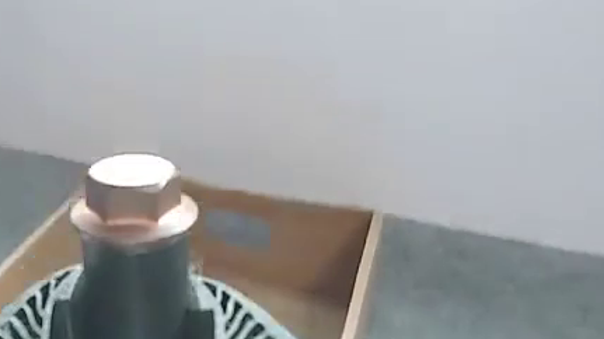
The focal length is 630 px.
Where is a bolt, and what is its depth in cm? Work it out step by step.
Position in the image: (133, 194)
Opposite edges: (84, 189), (180, 189)
Apparent size = 180 - 84 = 96 px
Real size: about 1.7 cm
Depth = focal length * real size / apparent size = 630 * 1.7 / 96 = 11.2 cm
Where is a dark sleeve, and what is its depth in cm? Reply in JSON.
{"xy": [131, 331], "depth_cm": 11.0}
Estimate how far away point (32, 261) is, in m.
0.34
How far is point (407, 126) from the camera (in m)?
0.45
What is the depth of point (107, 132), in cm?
57.4
